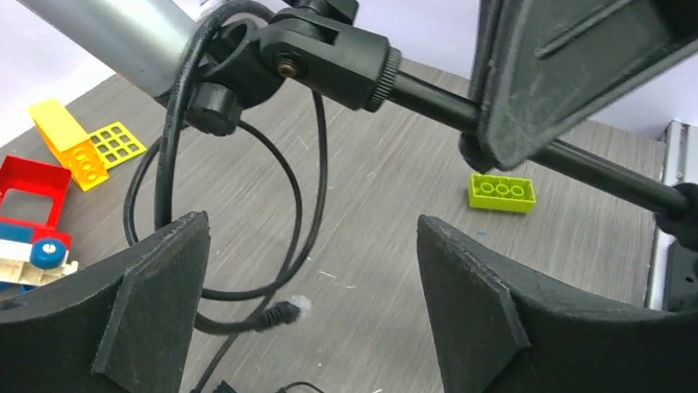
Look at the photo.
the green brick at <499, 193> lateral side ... Right
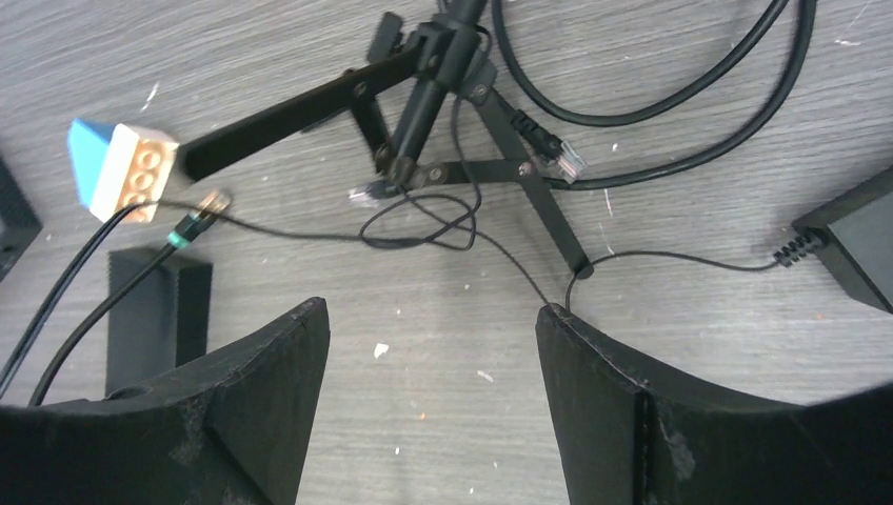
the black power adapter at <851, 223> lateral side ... Right
